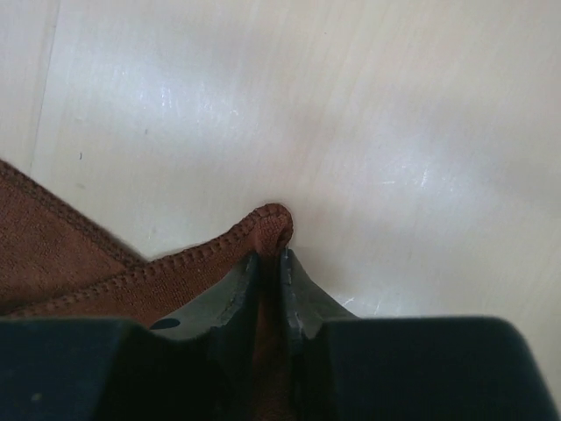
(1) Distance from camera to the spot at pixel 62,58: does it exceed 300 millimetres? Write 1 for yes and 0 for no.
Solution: 0
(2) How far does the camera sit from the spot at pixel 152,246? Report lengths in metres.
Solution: Roughly 0.154 metres.
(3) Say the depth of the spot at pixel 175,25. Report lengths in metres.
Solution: Roughly 0.135 metres.
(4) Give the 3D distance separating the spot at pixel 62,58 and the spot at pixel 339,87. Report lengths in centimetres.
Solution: Roughly 11.2 centimetres.
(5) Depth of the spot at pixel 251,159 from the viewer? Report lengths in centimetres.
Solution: Roughly 14.5 centimetres.
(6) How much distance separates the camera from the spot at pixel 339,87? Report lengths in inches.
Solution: Roughly 5.5 inches.
